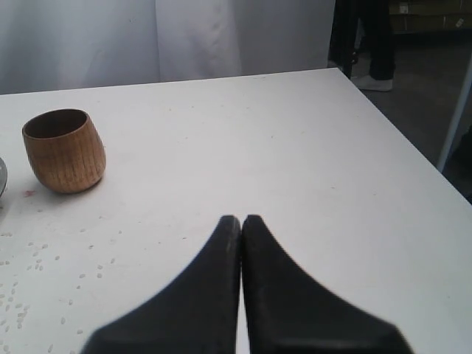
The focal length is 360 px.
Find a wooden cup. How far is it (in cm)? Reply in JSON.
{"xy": [63, 143], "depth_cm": 38.0}
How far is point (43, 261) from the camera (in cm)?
33.8
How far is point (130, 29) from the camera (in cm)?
79.3
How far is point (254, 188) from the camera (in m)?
0.421
